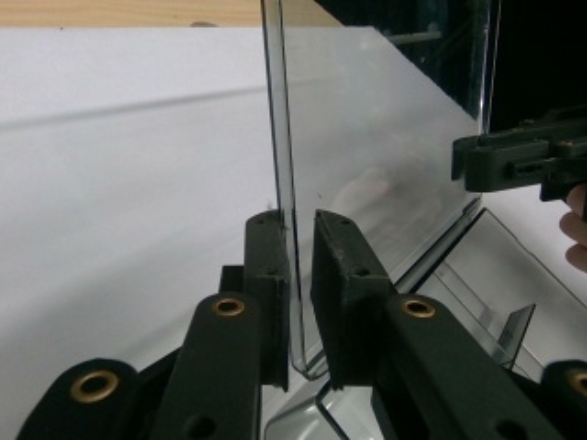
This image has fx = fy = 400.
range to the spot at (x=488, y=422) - 49 millimeters
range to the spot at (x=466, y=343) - 63 millimeters
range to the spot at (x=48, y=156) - 165 millimeters
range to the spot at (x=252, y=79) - 289 millimeters
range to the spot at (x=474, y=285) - 272 millimeters
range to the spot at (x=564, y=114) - 259 millimeters
